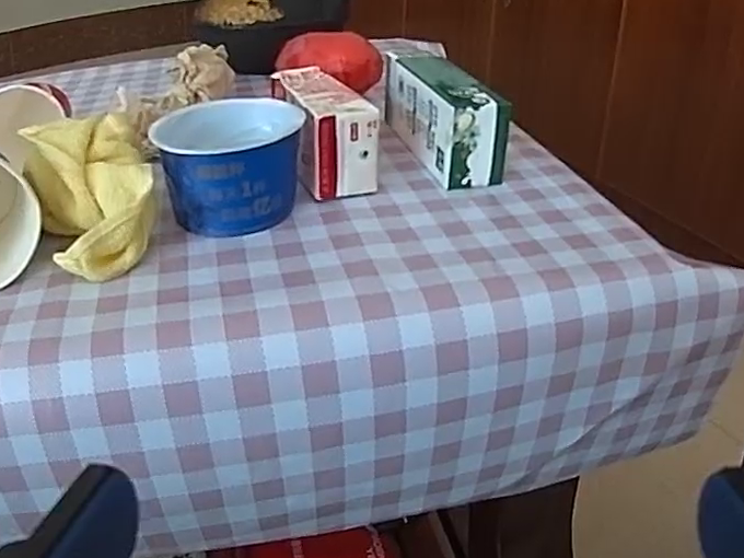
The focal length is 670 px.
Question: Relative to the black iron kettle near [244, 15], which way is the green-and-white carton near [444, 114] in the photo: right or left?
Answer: right

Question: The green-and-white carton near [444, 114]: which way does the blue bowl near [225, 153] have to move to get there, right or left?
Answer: right

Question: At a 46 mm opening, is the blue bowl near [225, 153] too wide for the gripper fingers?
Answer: yes

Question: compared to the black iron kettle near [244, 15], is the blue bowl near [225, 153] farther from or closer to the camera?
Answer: closer

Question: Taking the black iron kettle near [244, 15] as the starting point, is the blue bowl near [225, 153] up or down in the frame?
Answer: down

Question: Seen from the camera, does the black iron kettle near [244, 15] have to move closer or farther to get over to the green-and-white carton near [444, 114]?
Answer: closer

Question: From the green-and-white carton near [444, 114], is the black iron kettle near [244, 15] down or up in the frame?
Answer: up

